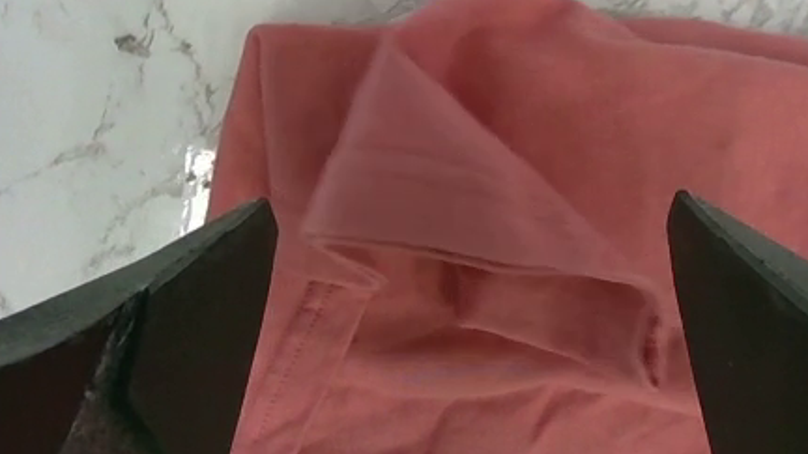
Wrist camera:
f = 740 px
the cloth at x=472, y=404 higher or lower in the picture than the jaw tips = lower
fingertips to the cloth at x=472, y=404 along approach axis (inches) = 0.2
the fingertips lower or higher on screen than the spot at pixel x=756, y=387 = higher
